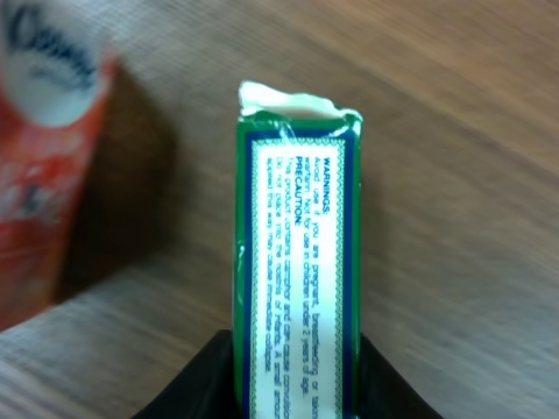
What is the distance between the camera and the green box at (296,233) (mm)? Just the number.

69

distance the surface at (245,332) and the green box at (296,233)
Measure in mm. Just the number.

21

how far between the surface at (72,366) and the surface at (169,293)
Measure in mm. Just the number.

34

